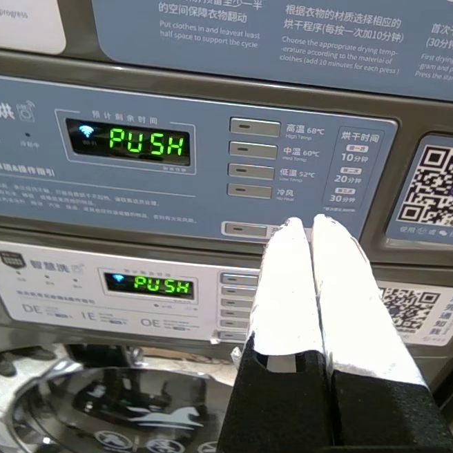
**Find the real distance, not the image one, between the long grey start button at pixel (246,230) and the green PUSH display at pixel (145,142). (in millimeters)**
It comes to 88 mm.

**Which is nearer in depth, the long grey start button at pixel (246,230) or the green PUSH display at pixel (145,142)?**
the green PUSH display

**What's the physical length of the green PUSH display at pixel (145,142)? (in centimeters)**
Estimated 7.1 cm.

